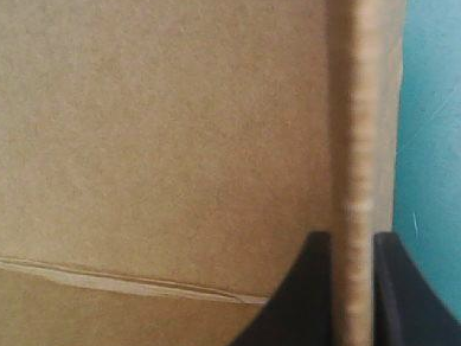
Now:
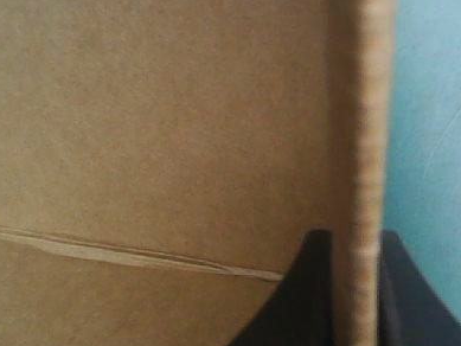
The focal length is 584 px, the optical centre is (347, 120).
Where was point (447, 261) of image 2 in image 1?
hidden
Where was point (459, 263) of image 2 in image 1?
hidden
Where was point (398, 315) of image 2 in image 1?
on the gripper
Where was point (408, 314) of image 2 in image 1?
on the gripper
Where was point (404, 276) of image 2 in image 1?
on the gripper
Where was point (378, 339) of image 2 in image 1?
on the gripper
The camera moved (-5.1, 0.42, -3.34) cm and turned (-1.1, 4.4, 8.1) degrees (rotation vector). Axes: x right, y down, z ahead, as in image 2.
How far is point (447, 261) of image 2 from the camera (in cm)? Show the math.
In image 1: hidden, so can't triangulate
Depth: about 31.1 cm
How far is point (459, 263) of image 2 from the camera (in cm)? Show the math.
In image 1: hidden, so can't triangulate
Depth: about 31.1 cm
